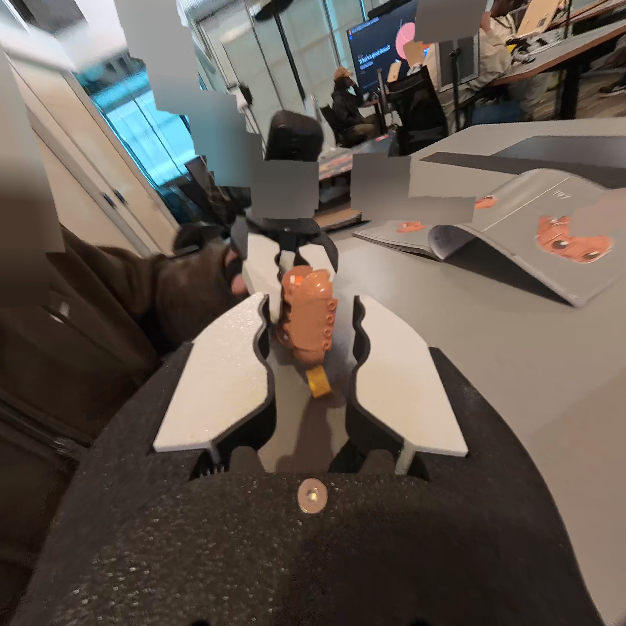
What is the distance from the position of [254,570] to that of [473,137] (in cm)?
84.2

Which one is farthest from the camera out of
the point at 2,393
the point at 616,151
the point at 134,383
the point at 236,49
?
the point at 236,49

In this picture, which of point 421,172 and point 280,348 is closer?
point 280,348

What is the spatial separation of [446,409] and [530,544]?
2.9 centimetres

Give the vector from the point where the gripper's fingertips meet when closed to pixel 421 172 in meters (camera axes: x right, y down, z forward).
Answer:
(0.239, -0.301, 0.434)

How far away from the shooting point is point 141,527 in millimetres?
45

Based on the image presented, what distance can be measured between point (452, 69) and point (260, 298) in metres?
2.114

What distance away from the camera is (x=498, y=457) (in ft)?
0.199

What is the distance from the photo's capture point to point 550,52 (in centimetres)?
173.2

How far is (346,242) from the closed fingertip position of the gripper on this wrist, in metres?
0.336

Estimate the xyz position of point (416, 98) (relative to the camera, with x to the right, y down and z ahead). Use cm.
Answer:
(74.4, -154.2, 188.9)

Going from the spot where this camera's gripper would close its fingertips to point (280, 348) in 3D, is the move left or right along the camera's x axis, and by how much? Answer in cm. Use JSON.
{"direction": "left", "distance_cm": 3.7}

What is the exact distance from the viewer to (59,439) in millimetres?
207

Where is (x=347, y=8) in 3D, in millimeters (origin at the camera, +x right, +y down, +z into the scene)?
(612, -5419, 4676)

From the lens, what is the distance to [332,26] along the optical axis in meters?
4.778

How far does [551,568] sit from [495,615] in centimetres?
1.6

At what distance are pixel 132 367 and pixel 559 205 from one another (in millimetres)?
478

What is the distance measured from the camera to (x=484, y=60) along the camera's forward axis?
1707 millimetres

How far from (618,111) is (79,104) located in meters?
5.435

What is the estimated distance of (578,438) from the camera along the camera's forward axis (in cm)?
14.5

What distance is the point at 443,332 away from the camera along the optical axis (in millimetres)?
233

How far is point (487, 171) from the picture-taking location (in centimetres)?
45.0

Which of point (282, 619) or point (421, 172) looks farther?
point (421, 172)

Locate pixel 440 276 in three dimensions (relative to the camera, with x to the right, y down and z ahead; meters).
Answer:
(0.141, -0.040, 0.291)

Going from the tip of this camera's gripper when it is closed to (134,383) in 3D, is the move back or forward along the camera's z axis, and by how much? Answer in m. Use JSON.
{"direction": "forward", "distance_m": 0.160}

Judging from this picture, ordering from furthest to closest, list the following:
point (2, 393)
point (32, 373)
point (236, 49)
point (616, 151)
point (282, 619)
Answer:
1. point (236, 49)
2. point (616, 151)
3. point (32, 373)
4. point (2, 393)
5. point (282, 619)

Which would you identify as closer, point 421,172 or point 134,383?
point 134,383
